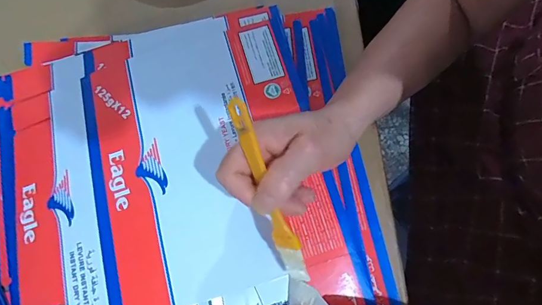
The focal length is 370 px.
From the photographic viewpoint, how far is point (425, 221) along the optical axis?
46.8cm

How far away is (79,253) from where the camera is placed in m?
0.312

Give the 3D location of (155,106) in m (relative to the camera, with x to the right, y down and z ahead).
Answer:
(-0.106, -0.042, 0.340)

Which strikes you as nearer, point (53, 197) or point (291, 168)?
point (291, 168)

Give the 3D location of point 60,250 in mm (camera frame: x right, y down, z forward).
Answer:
(-180, 84, 318)

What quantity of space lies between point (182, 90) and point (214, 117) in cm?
4.3

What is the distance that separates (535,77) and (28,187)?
497 mm

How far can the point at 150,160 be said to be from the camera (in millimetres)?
326

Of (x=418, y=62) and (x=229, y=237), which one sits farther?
(x=418, y=62)

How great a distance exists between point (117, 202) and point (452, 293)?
36.7cm

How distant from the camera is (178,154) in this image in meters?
0.326

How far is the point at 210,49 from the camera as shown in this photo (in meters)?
0.359

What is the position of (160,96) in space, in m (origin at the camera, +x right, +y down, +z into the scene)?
(-0.103, -0.052, 0.343)

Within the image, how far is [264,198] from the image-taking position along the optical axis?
240 millimetres

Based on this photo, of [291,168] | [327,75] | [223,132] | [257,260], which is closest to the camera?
[291,168]

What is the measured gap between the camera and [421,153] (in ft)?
1.578

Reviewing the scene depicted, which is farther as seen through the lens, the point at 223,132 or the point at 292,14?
the point at 292,14

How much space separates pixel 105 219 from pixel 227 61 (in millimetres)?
179

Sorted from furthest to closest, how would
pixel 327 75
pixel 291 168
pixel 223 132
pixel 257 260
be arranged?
1. pixel 327 75
2. pixel 223 132
3. pixel 257 260
4. pixel 291 168

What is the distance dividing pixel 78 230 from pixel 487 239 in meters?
0.407

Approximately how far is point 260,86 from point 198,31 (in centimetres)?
9.4

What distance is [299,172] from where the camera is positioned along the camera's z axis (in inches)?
9.36

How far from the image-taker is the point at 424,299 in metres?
0.445
